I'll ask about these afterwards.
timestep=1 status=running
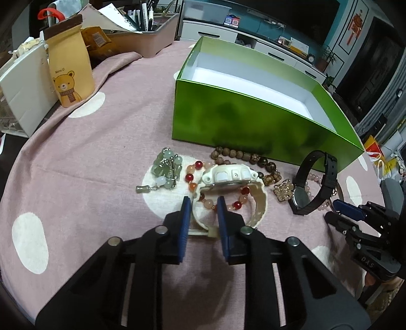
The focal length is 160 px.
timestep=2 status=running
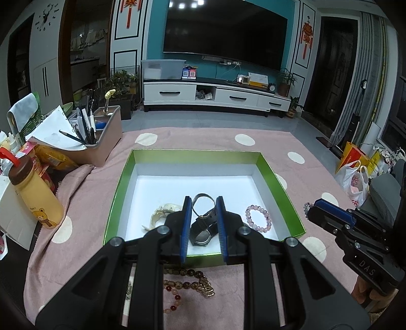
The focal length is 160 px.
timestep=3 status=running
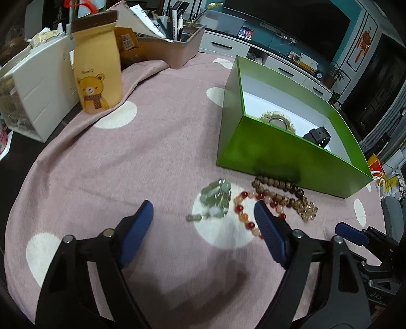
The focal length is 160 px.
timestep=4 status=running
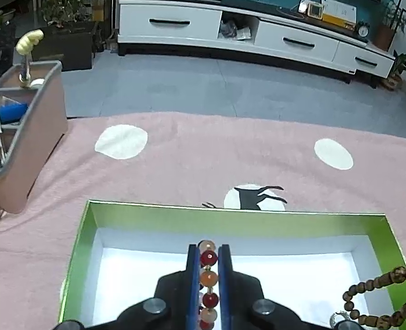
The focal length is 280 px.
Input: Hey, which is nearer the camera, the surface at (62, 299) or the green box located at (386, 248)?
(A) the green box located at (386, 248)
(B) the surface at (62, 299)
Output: B
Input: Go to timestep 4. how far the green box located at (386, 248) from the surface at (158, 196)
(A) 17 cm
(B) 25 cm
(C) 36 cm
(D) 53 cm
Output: B
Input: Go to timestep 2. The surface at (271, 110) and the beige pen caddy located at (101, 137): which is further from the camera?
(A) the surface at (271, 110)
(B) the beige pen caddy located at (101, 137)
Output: A
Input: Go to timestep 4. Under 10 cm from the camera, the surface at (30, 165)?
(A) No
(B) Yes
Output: A
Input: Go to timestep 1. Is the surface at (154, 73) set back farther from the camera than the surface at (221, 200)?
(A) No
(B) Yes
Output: B
